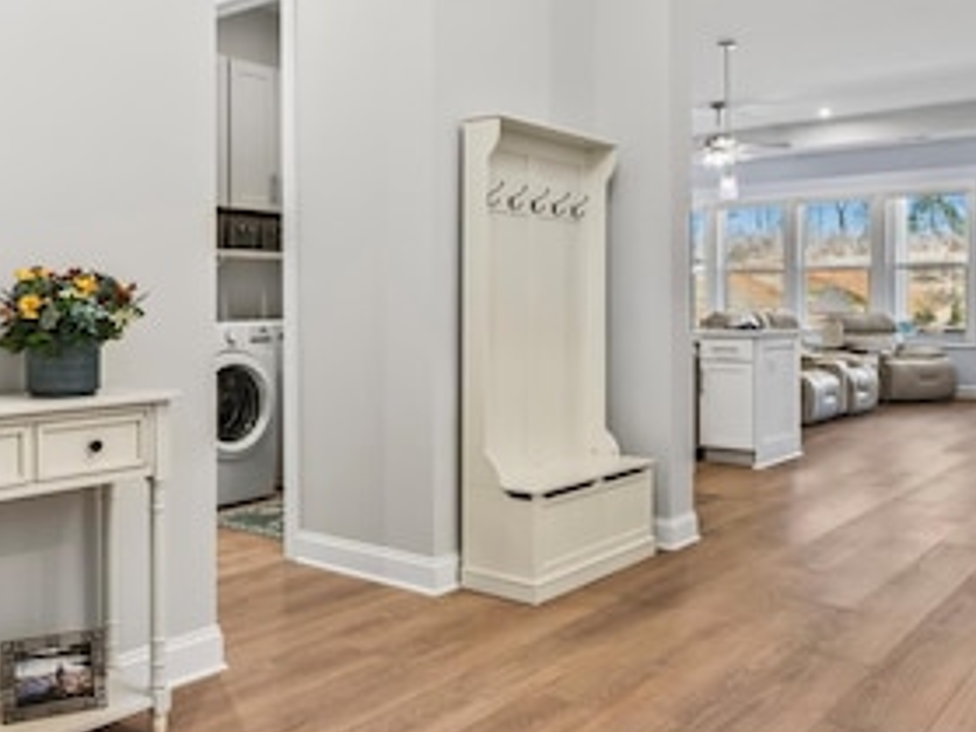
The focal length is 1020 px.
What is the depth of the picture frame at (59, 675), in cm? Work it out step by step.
Opposite edges: (1, 673), (107, 673)
Real span ≈ 24.3 cm
Span in pixels = 107 − 1 = 106 px
Depth = focal length × real span / span in pixels = 1020 × 24.3 / 106 = 233.8 cm
